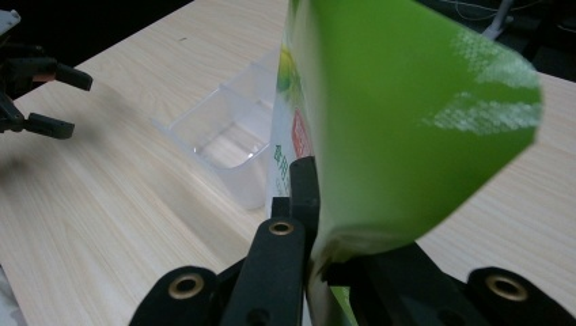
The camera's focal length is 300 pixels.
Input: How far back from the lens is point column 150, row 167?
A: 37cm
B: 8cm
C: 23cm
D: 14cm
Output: A
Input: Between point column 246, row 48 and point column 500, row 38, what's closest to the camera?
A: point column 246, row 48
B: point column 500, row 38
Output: A
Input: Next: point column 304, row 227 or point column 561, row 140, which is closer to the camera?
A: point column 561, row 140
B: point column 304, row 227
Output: B
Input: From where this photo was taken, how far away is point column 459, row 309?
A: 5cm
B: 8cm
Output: A
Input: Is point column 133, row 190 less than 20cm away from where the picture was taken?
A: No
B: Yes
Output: A
